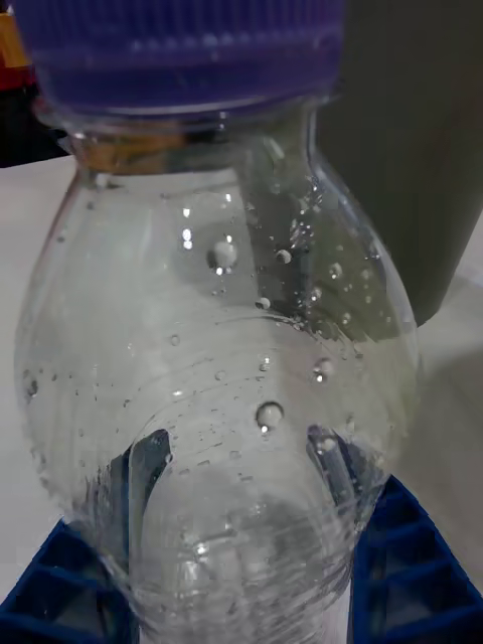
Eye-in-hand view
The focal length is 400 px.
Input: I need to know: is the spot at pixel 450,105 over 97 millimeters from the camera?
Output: Yes.
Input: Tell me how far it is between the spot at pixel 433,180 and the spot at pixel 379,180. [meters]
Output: 0.028
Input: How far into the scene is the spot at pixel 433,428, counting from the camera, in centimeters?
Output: 22.6
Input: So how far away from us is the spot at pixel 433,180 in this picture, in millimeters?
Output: 206
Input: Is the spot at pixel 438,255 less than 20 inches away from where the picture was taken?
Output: Yes.
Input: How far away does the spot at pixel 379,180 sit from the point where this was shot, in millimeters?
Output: 205
